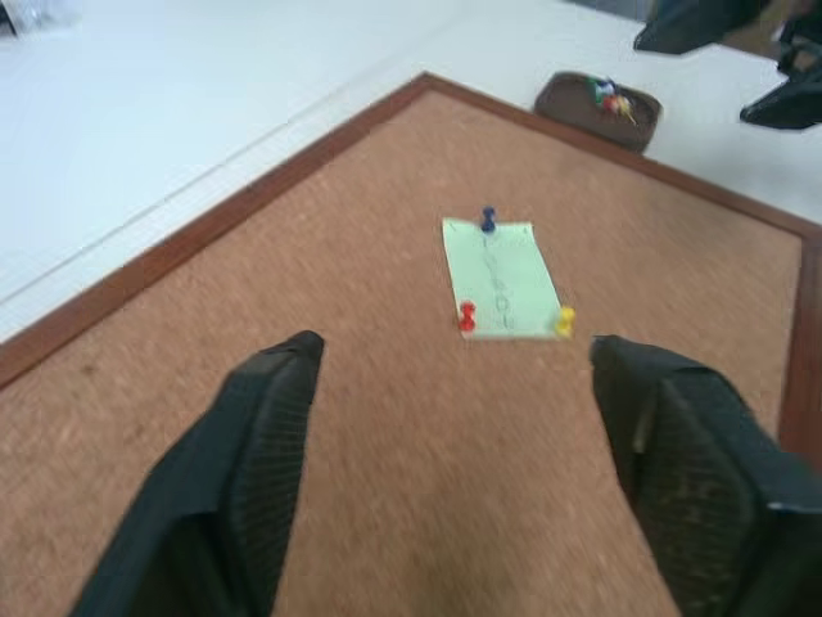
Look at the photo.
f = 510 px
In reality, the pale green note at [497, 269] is five centimetres wide.
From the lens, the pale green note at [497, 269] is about twenty-six centimetres away.
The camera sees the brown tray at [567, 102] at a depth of thirty-eight centimetres.
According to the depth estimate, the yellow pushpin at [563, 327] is twenty-three centimetres from the camera.
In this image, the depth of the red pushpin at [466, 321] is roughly twenty-three centimetres.
